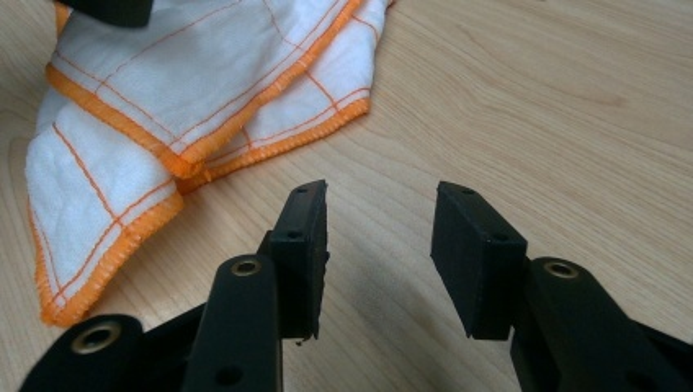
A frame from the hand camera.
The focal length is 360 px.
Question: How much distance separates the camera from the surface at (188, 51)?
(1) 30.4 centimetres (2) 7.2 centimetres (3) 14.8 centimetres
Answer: 3

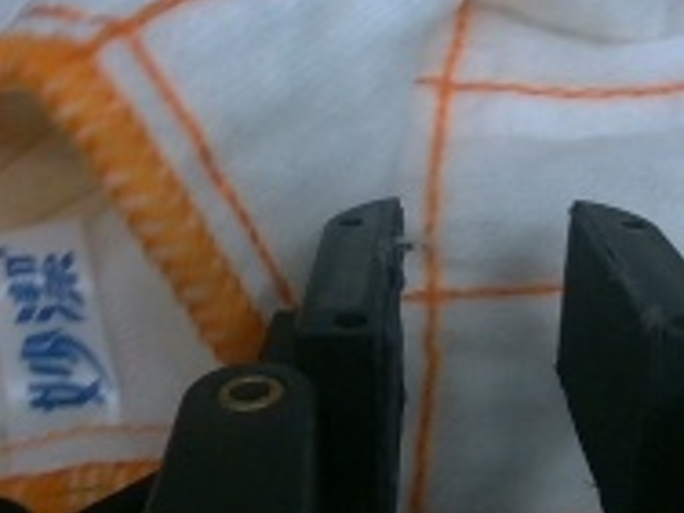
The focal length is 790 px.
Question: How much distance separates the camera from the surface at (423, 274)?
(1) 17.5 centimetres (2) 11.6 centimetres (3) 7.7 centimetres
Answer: 2

